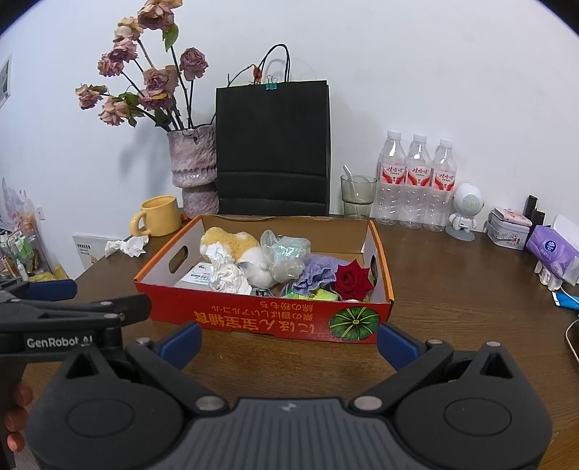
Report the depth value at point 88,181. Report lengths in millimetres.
839

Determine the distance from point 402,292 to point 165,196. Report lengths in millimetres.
589

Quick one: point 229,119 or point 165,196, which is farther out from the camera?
point 165,196

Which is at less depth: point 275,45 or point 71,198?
point 275,45

